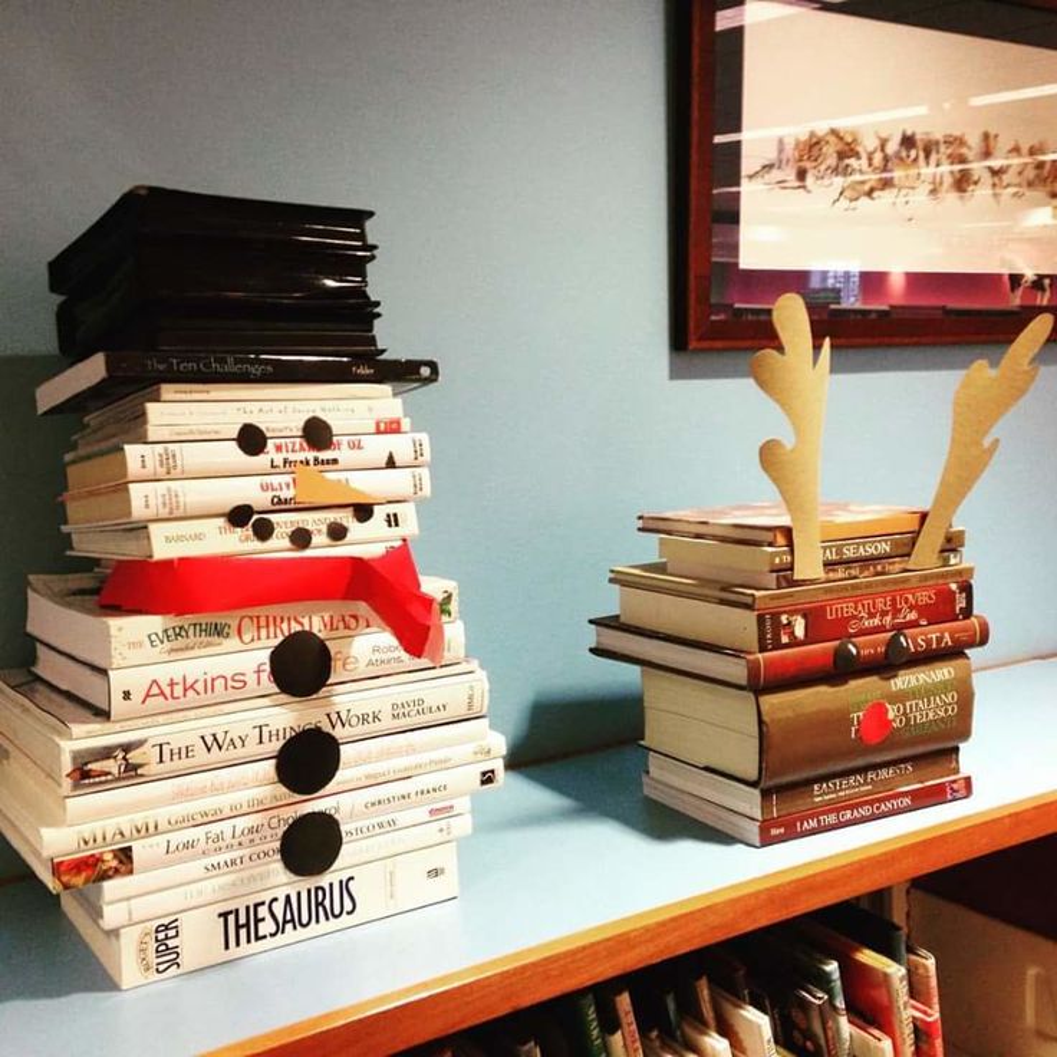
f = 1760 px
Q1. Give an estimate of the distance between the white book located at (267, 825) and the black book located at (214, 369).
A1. 28.2 centimetres

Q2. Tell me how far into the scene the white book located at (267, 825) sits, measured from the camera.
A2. 108.0 centimetres

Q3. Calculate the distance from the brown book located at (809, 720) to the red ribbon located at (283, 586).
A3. 38.5 centimetres

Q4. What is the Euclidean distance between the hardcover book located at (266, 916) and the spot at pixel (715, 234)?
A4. 72.9 centimetres

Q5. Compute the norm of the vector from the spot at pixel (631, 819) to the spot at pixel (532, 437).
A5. 33.6 centimetres

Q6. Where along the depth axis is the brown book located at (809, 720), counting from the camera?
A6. 122.1 centimetres

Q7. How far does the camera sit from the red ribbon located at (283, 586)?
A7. 108.2 centimetres

